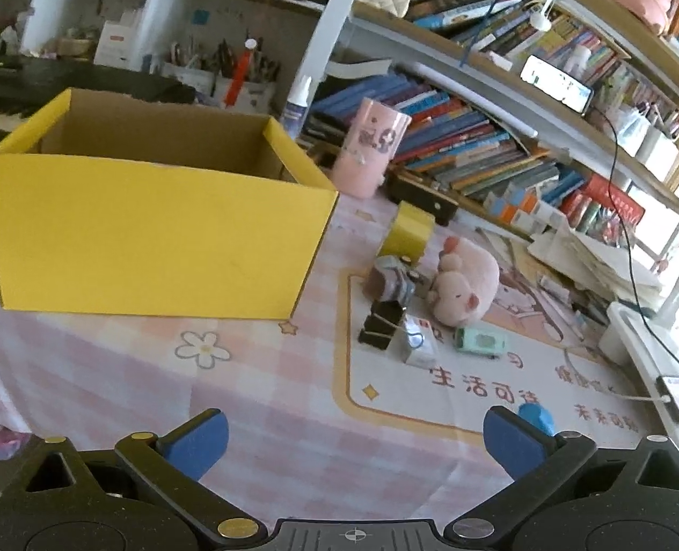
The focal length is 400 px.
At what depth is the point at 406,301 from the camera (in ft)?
1.27

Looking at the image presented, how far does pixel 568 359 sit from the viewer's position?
47.0 centimetres

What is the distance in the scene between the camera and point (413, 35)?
2.200ft

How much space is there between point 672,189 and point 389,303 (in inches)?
36.91

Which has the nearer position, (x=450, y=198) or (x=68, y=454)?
(x=68, y=454)

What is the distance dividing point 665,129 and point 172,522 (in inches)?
41.05

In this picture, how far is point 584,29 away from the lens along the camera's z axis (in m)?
0.63

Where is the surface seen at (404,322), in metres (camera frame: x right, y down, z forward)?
(0.060, 0.043, 0.363)

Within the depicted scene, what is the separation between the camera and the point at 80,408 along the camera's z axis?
266 millimetres

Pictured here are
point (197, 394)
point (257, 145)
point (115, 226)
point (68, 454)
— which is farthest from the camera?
point (257, 145)

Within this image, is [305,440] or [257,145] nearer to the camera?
[305,440]

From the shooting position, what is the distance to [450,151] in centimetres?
80.9

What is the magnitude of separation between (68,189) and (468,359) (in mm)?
368

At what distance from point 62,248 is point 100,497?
0.692ft

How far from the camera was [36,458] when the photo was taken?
6.8 centimetres

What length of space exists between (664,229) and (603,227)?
0.24 m

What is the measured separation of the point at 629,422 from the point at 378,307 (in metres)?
0.39

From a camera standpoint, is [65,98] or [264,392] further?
[65,98]

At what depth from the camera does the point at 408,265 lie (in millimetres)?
409

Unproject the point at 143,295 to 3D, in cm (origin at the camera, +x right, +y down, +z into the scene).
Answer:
(-13.8, 1.1, 25.8)

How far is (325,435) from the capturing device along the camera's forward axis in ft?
0.84

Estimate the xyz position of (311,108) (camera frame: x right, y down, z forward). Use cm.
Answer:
(-6.0, -34.6, 77.6)

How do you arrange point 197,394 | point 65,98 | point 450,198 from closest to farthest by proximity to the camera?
point 197,394 < point 65,98 < point 450,198
